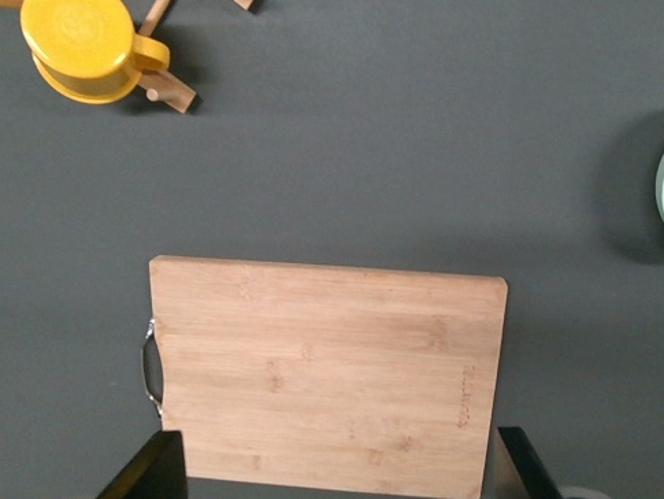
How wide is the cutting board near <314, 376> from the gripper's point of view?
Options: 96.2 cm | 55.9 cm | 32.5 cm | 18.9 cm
32.5 cm
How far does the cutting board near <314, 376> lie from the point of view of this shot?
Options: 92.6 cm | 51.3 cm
51.3 cm
